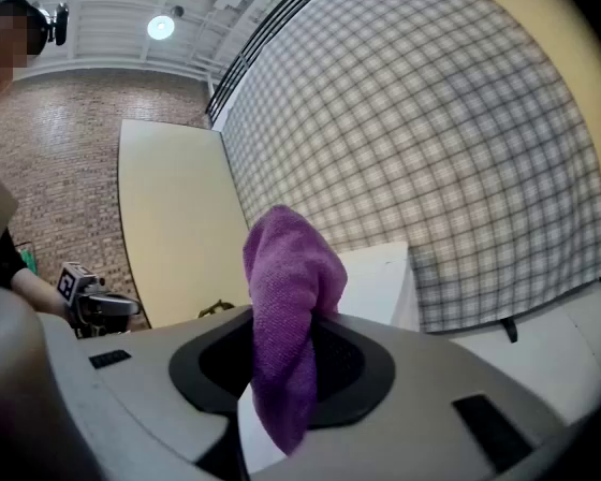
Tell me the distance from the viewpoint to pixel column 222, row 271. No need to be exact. around 107 cm
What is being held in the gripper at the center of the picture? A purple cloth
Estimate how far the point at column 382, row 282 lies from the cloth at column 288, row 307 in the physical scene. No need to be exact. around 30 cm
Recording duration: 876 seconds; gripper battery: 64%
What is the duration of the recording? The recording lasts 876 seconds.
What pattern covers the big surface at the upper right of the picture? Plaid
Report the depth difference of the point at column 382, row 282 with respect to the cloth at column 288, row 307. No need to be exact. around 24 cm
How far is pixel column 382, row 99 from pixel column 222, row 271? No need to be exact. around 130 cm
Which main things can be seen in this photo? Purple cloth, gripper, plaid fabric, brick wall, ceiling light, part of a person
